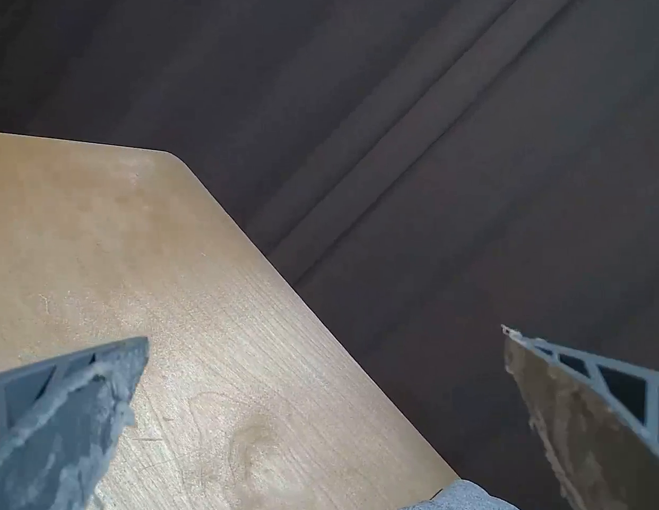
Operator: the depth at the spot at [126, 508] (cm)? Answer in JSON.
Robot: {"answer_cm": 21.4}
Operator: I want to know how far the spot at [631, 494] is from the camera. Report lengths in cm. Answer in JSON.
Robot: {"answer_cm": 7.2}
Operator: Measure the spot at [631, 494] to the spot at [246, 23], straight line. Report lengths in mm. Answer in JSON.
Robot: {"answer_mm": 1088}
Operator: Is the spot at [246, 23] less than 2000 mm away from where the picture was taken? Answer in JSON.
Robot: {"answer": true}
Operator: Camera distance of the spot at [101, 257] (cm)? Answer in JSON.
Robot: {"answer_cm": 31.5}
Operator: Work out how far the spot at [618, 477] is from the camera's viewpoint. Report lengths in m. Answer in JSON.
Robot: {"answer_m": 0.076}
